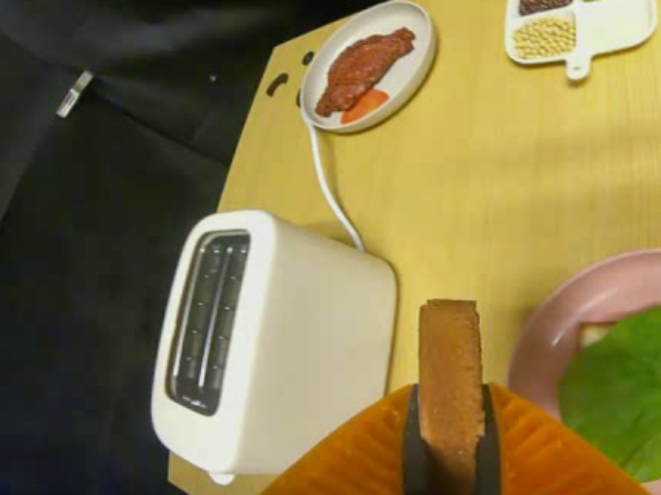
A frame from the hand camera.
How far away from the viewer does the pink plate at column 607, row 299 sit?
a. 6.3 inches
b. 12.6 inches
b. 12.6 inches
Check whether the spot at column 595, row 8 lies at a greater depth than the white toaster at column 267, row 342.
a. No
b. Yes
b. Yes
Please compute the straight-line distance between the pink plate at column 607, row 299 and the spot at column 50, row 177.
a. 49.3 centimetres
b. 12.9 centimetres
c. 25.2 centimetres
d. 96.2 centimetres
d. 96.2 centimetres
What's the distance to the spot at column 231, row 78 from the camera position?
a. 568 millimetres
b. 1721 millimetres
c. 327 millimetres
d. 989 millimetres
d. 989 millimetres
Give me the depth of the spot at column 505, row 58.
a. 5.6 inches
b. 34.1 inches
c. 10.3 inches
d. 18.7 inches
d. 18.7 inches
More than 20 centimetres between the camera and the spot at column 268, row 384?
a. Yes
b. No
a. Yes
